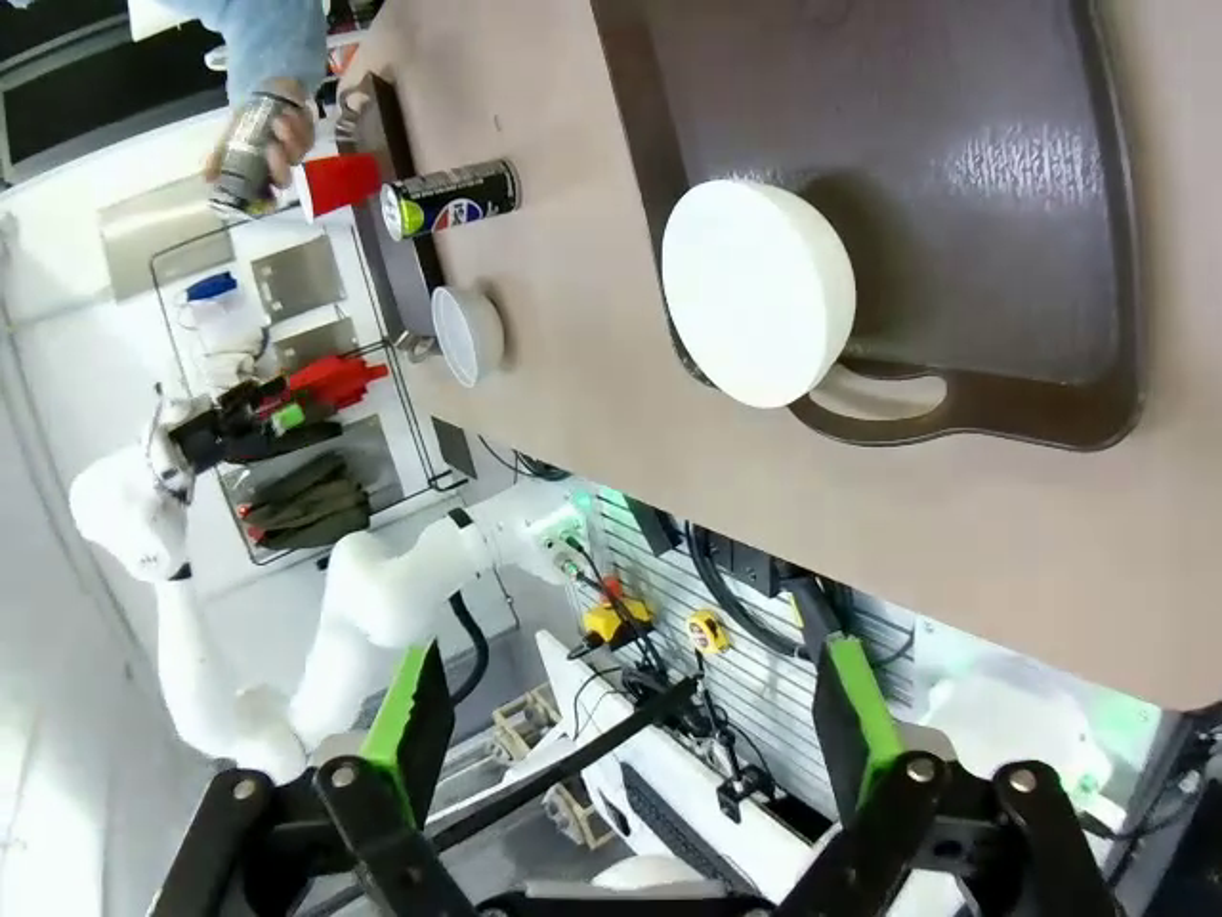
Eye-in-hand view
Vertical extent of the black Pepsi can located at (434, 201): 11.1 centimeters
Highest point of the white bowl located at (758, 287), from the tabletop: 5.8 centimeters
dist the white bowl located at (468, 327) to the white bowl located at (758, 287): 44.9 centimeters
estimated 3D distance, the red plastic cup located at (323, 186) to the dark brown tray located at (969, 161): 85.5 centimeters
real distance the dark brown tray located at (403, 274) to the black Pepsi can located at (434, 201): 43.9 centimeters
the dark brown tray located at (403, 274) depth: 93.4 centimeters
